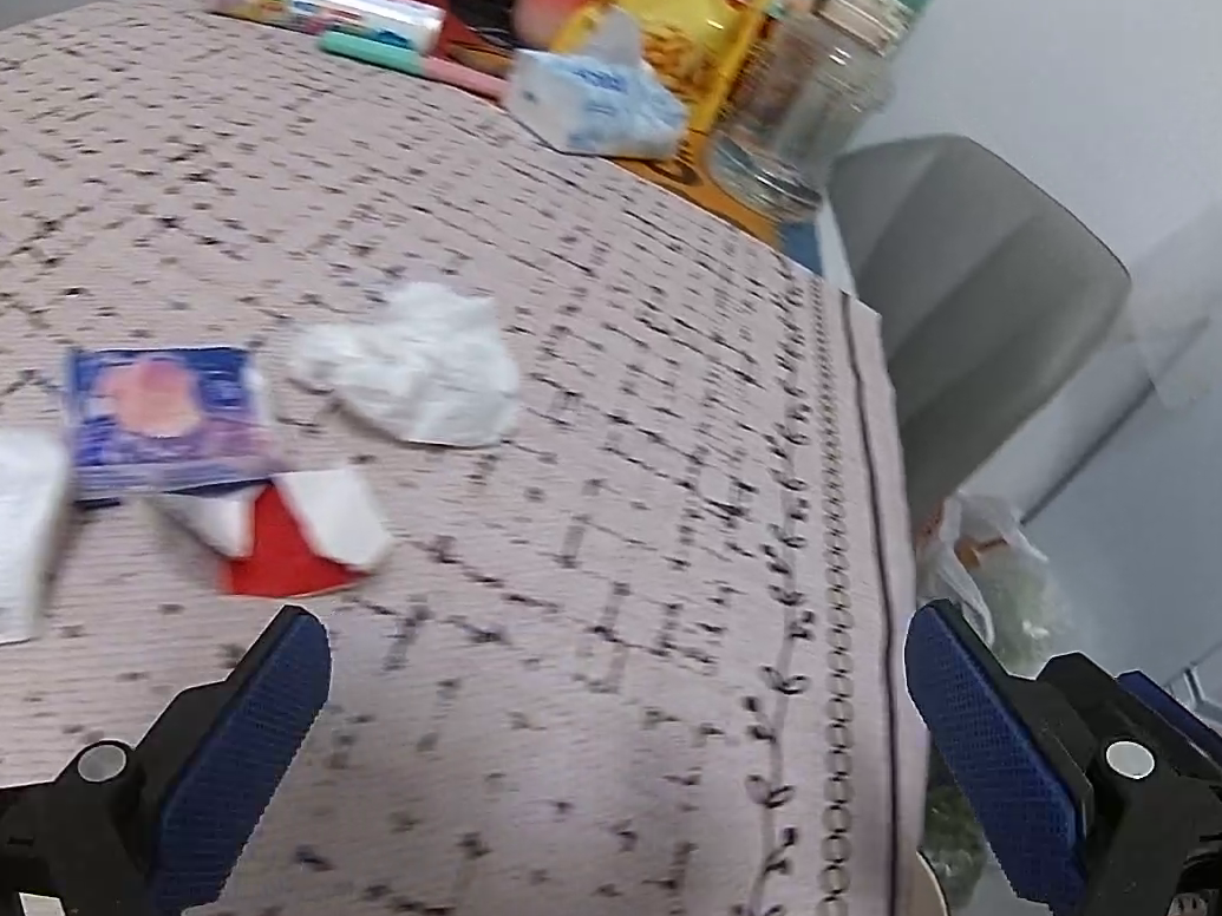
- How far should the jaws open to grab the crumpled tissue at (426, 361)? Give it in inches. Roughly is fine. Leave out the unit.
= 2
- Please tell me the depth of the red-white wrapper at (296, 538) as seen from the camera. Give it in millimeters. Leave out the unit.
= 199
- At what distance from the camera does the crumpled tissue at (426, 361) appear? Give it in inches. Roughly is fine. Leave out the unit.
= 10
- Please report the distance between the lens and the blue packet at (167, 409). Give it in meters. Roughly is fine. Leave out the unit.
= 0.19
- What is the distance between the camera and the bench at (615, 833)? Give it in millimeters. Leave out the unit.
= 185
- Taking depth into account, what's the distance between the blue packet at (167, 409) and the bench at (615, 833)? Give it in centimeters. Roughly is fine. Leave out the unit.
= 18
